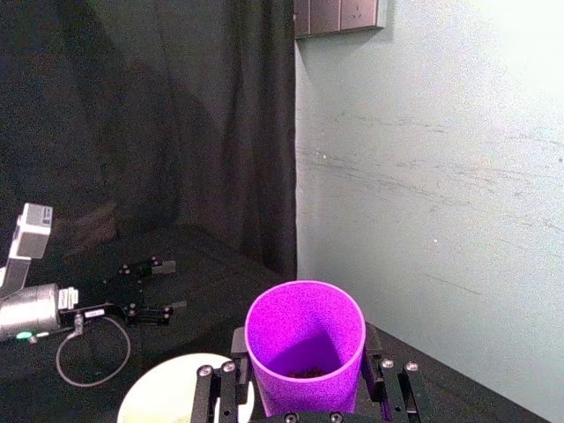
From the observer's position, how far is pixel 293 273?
1.055m

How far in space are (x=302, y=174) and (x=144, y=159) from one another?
1.397ft

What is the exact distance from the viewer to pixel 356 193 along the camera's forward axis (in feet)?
2.883

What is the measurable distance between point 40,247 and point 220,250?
48.3cm

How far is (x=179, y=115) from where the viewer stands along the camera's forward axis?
2.715ft

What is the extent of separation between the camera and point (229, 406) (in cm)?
12.5

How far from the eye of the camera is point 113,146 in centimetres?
77.3

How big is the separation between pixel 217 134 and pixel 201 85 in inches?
4.85

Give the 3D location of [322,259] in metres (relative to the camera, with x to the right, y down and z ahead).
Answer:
(0.124, 0.142, 1.037)

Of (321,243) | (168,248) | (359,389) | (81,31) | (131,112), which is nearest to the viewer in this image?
(359,389)

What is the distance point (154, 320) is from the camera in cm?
44.2

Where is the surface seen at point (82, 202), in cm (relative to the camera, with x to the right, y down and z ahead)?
(-44.8, -2.2, 77.5)

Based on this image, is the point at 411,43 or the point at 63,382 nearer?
the point at 63,382

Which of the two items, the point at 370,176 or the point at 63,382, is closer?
the point at 63,382

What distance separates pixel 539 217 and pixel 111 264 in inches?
33.52

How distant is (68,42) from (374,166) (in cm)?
68.8

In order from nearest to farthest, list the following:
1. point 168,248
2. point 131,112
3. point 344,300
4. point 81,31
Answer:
point 344,300, point 81,31, point 131,112, point 168,248

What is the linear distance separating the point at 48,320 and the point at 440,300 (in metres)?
0.747

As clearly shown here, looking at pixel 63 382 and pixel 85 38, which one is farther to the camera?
pixel 85 38

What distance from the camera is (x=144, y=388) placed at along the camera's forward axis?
0.372m

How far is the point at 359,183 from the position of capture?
865 mm

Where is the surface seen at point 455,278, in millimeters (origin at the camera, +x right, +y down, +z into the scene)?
(378, 146, 750)

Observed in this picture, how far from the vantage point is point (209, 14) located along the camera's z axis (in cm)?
77.6
